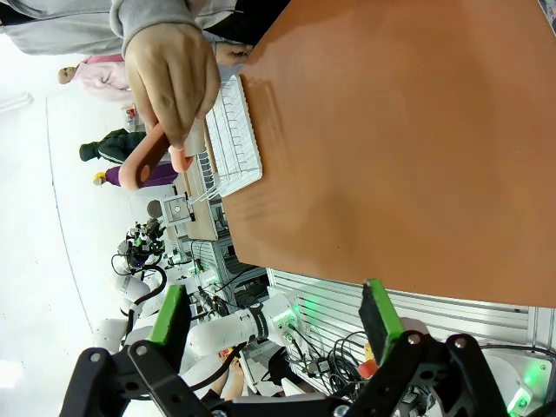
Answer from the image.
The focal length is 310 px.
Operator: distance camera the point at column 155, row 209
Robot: 395.4 centimetres.
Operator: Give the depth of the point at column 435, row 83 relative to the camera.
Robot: 34.4 centimetres.
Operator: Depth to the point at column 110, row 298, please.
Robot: 469.5 centimetres.
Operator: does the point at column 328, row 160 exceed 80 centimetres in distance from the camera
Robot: No.
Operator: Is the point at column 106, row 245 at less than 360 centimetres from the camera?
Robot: No.
